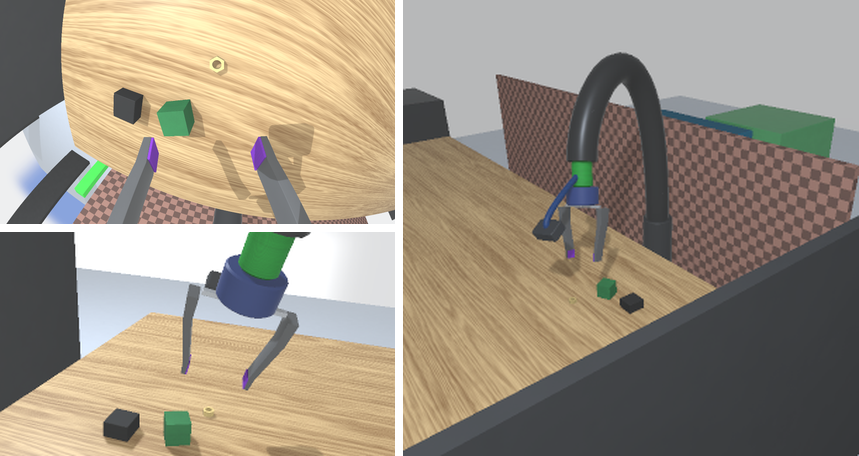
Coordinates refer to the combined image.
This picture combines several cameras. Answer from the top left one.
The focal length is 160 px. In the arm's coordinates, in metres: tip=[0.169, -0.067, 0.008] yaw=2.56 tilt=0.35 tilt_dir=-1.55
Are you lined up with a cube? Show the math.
Cube: at (176, 118)
Spot straight below the gripper: (215, 101)
Error right in the picture ≈ -0.042 m
Error up in the picture ≈ -0.011 m
Picture right, in the arm's axes = (cos(yaw), sin(yaw)) = (cos(2.56), sin(2.56)) = (-0.836, 0.549)
Picture up, in the arm's axes = (-sin(yaw), cos(yaw)) = (-0.549, -0.836)
Move = error right × picture right + error up × picture up = -0.042 × (-0.836, 0.549) + (-0.011) × (-0.549, -0.836) = (0.041, -0.014) m
Target = tip + move = (0.169, -0.067) + (0.041, -0.014) = (0.210, -0.081) m
Distance to move = √(0.041² + (-0.014)²) = 0.043 m
Lined up (within 0.02 m)? 0.043 ≥ 0.02, so no
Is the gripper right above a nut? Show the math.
Nut: at (214, 68)
Spot straight below the gripper: (215, 101)
Error right in the picture ≈ -0.003 m
Error up in the picture ≈ 0.042 m
Picture right, in the arm's axes = (cos(yaw), sin(yaw)) = (cos(2.56), sin(2.56)) = (-0.836, 0.549)
Picture up, in the arm's axes = (-sin(yaw), cos(yaw)) = (-0.549, -0.836)
Move = error right × picture right + error up × picture up = -0.003 × (-0.836, 0.549) + 0.042 × (-0.549, -0.836) = (-0.021, -0.037) m
Target = tip + move = (0.169, -0.067) + (-0.021, -0.037) = (0.148, -0.104) m
Distance to move = √((-0.021)² + (-0.037)²) = 0.043 m
Lined up (within 0.02 m)? 0.043 ≥ 0.02, so no
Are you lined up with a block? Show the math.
Block: at (128, 105)
Spot straight below the gripper: (215, 101)
Error right in the picture ≈ -0.114 m
Error up in the picture ≈ -0.007 m
Picture right, in the arm's axes = (cos(yaw), sin(yaw)) = (cos(2.56), sin(2.56)) = (-0.836, 0.549)
Picture up, in the arm's axes = (-sin(yaw), cos(yaw)) = (-0.549, -0.836)
Move = error right × picture right + error up × picture up = -0.114 × (-0.836, 0.549) + (-0.007) × (-0.549, -0.836) = (0.099, -0.057) m
Target = tip + move = (0.169, -0.067) + (0.099, -0.057) = (0.268, -0.124) m
Distance to move = √(0.099² + (-0.057)²) = 0.114 m
Lined up (within 0.02 m)? 0.114 ≥ 0.02, so no
